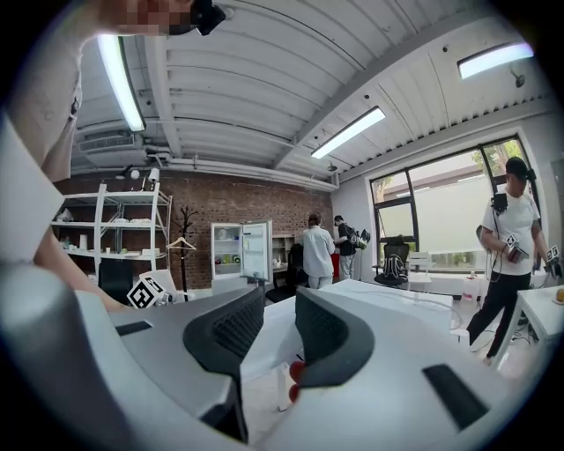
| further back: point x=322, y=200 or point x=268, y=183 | point x=322, y=200 |
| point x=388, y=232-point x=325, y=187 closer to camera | point x=388, y=232 |
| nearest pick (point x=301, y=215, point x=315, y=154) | point x=315, y=154 |
